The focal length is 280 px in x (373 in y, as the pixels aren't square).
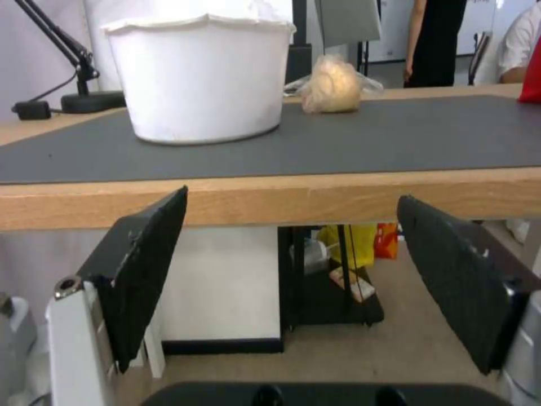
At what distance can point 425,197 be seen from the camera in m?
0.204

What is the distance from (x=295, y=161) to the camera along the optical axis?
0.817 feet

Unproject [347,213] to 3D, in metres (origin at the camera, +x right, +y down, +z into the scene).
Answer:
(0.059, 0.006, 0.208)

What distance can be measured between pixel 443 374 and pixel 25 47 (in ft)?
5.224

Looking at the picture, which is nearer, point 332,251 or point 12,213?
point 12,213

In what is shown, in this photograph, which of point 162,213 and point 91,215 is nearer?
point 162,213

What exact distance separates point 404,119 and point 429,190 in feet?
0.669

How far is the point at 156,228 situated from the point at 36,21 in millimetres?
771

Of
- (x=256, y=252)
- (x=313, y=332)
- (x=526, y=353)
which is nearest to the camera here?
(x=526, y=353)

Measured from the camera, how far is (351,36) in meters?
1.819

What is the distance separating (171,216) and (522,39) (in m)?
2.374

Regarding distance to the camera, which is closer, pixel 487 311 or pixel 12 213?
pixel 487 311

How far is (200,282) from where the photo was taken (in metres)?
1.041

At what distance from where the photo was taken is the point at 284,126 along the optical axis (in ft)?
1.228

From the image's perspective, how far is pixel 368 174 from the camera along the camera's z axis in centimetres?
21.8

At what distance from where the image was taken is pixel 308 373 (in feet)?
3.403

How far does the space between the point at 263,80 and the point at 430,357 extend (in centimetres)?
113.8

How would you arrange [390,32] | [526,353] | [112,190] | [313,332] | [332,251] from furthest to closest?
[390,32]
[332,251]
[313,332]
[112,190]
[526,353]

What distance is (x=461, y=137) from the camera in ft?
0.950

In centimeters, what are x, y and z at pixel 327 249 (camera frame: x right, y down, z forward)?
(29.5, 17.7, 141.1)

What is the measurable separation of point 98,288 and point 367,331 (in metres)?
1.255

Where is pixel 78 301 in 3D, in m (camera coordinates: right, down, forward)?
(-0.052, 0.020, 0.074)

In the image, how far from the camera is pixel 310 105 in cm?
43.2
